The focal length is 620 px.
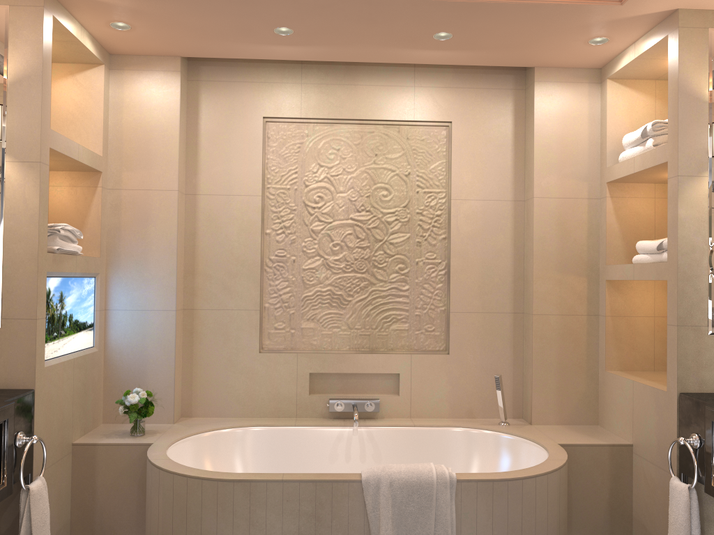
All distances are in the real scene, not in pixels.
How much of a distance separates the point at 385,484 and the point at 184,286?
1.68 m

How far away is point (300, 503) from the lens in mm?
2394

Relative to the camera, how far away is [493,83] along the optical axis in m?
3.53

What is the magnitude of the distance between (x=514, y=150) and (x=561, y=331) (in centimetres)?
105

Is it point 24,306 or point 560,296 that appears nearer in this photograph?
point 24,306

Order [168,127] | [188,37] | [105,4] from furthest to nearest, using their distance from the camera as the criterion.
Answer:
[168,127] > [188,37] > [105,4]

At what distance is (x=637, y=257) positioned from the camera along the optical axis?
3.05 metres

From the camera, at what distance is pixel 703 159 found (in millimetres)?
2644

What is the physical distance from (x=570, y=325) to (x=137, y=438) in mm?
2309

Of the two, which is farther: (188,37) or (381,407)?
(381,407)

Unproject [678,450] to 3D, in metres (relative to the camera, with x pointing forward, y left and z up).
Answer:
(2.62, -1.36, -0.77)

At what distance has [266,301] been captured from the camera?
3.48 metres

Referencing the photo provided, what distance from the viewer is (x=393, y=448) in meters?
3.28

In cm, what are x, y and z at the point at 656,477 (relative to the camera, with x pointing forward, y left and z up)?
(278, -134, -94)

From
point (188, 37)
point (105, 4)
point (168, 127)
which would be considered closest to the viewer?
point (105, 4)

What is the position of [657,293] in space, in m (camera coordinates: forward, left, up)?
(3.32, -1.61, -0.14)

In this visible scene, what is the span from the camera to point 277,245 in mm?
3490

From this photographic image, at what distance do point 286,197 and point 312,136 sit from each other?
0.38 meters

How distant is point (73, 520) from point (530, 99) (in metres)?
3.17

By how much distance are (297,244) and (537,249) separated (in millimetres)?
1327

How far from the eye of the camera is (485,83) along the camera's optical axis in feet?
11.6

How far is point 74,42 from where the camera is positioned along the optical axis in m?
2.92

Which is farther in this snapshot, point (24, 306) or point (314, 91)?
point (314, 91)
